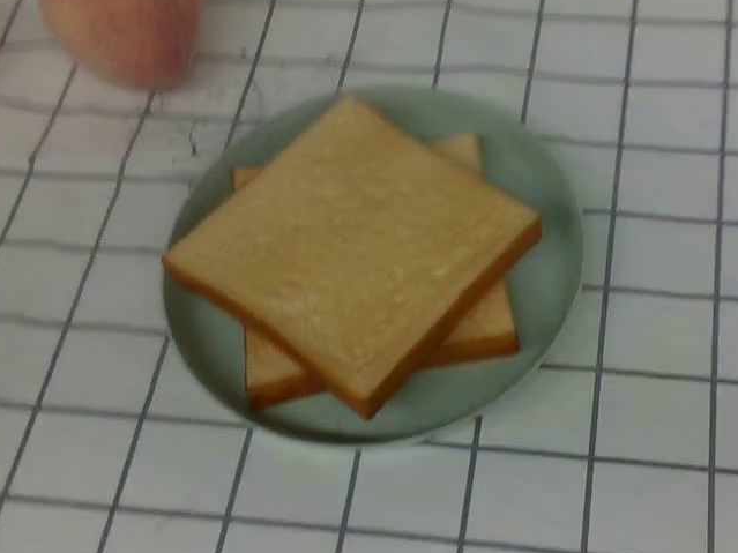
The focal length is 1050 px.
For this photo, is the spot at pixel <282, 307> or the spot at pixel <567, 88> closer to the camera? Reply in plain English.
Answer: The spot at pixel <282, 307> is closer.
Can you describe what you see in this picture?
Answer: Two square slices of bread are stacked at different angles on a round grey-green plate on a white cloth with a dark grid, and part of a blurry reddish, peach-like fruit shows at the top left.
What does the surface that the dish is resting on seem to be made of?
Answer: It looks like fabric, as its lines are slightly wavy like those on a tablecloth.
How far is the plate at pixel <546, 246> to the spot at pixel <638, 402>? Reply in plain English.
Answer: 3.3 inches or so.
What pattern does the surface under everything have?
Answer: It is white with a grid of dark lines.
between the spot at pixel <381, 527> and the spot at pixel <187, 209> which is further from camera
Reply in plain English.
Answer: I'd go with the spot at pixel <187, 209>.
